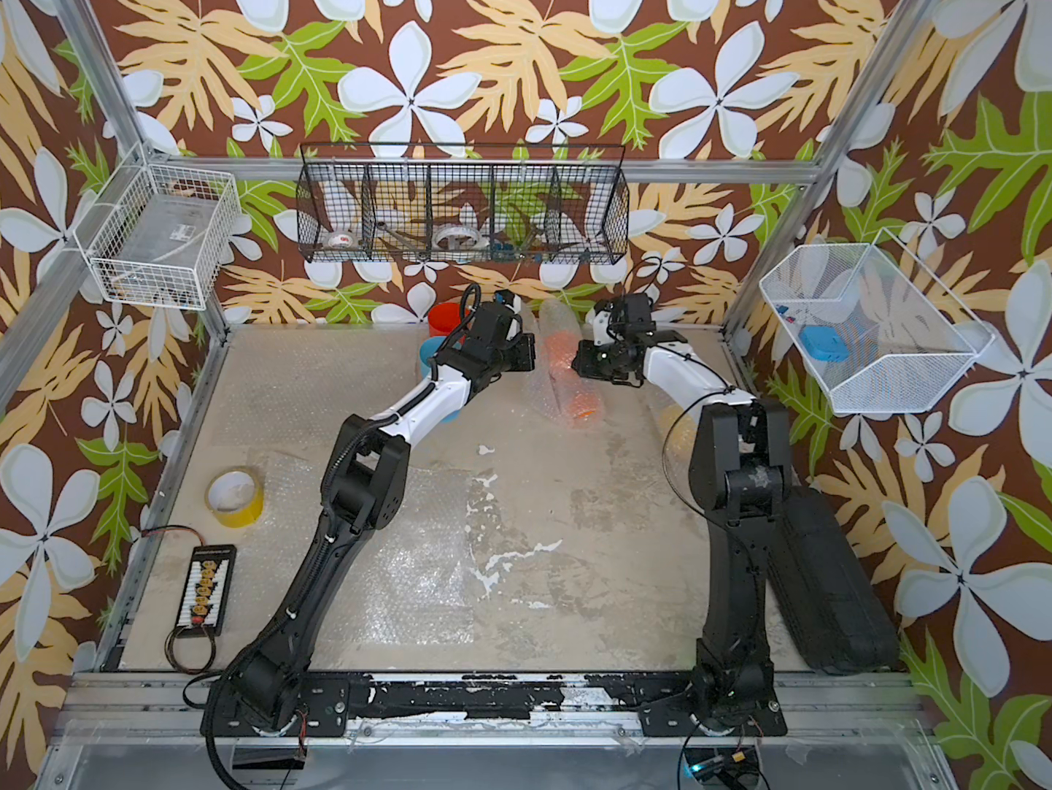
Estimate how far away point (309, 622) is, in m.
0.66
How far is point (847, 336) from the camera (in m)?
0.85
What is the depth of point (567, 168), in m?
0.93
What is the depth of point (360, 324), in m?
1.27
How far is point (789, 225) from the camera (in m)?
1.04
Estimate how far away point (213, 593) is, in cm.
84.6
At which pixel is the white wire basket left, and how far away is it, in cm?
(161, 234), 87.5 cm
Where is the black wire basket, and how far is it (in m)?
(392, 202), 1.019 m
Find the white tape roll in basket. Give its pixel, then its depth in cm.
(455, 230), 100.0 cm
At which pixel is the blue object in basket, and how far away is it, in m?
(825, 343), 0.834 m
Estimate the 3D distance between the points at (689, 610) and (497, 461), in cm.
39.5
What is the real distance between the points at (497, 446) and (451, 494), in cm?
15.2
